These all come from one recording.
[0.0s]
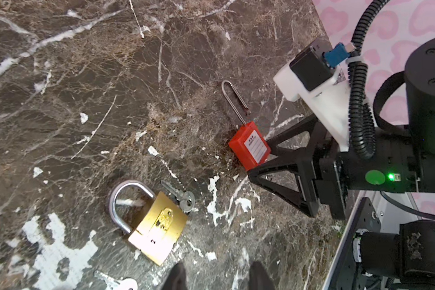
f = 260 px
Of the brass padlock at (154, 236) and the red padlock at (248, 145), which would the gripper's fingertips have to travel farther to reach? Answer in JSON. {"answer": "red padlock"}
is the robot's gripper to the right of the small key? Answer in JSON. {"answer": true}
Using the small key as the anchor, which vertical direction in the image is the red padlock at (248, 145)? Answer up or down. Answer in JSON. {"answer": "up"}
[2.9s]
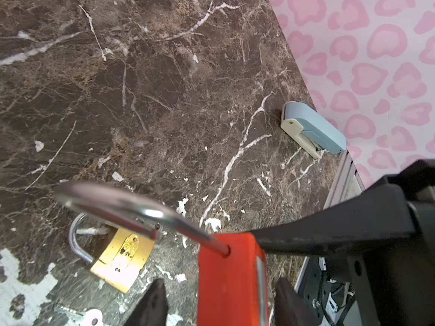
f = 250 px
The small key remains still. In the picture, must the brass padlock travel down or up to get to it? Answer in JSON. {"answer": "down"}
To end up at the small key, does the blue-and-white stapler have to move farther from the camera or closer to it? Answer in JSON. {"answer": "closer"}
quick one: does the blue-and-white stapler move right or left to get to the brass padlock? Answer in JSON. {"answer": "left"}
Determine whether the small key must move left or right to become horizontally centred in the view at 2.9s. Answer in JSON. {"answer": "right"}
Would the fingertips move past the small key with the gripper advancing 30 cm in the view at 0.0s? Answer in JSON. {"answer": true}
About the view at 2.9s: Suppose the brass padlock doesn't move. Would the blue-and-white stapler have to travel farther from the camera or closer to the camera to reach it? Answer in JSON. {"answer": "closer"}
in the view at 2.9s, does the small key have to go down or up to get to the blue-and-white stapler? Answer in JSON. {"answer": "up"}
